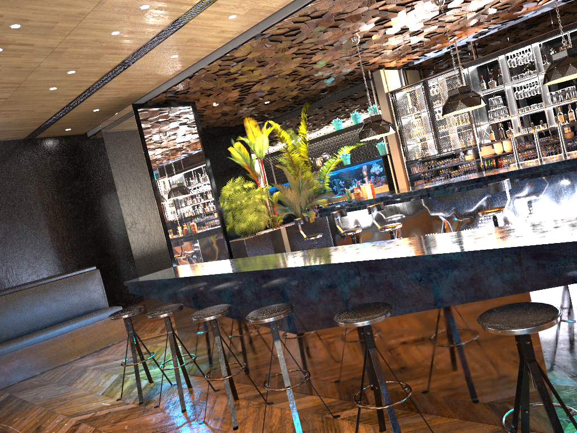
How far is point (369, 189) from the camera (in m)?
7.737
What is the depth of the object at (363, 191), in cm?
811.6
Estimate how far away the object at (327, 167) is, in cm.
1211.0
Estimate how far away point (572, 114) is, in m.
8.287
